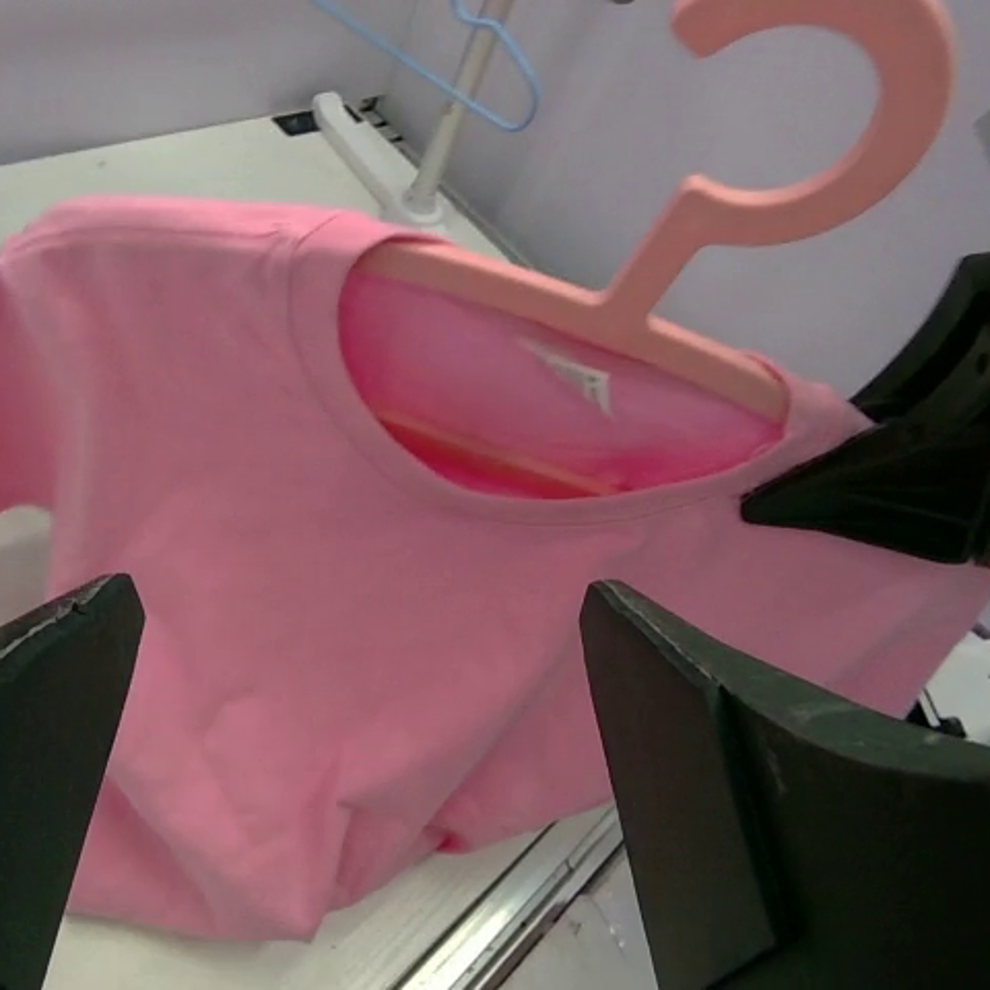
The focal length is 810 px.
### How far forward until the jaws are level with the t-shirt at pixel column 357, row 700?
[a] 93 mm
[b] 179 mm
[a] 93 mm

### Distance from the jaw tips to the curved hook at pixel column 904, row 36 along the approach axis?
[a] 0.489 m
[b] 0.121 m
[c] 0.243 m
[b] 0.121 m

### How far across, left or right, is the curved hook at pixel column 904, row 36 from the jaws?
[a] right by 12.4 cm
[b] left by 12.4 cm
[a] right by 12.4 cm

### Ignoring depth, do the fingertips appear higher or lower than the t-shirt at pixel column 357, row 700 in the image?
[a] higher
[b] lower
[a] higher

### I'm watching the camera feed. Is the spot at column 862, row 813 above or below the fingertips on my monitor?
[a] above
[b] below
[b] below

